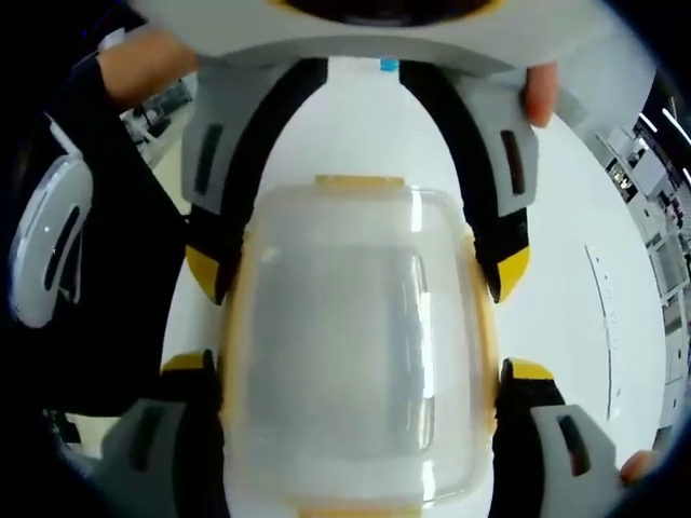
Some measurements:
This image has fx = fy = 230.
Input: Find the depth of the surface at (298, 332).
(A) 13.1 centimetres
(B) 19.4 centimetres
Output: (B)
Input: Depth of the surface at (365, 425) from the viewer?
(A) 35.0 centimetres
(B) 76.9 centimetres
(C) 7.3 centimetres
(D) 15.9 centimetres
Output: (D)
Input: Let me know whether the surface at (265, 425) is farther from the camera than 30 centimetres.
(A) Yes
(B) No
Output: (B)
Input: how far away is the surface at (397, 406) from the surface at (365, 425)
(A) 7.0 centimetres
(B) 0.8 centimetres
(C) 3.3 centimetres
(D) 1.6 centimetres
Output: (C)
